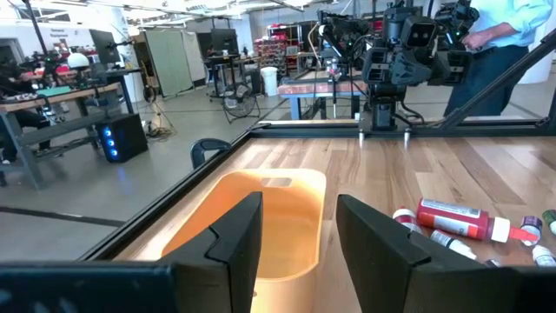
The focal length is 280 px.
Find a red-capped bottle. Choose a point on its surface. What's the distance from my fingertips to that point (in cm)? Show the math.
Where the fingertips would meet: pixel (306, 209), depth: about 11.0 cm
Red-capped bottle: pixel (460, 220), depth: about 34.0 cm
Ahead = object depth - fingertip depth = 34.0 - 11.0 = 23.0 cm
Right of the fingertips: about 21.0 cm
Down from the fingertips: about 5.4 cm
Total distance = sqrt(ahead^2 + right^2 + down^2) = sqrt(23.0^2 + 21.0^2 + 5.4^2) = 31.6 cm
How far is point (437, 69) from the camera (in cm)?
48.8
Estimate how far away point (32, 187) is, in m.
2.88
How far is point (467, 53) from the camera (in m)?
0.50
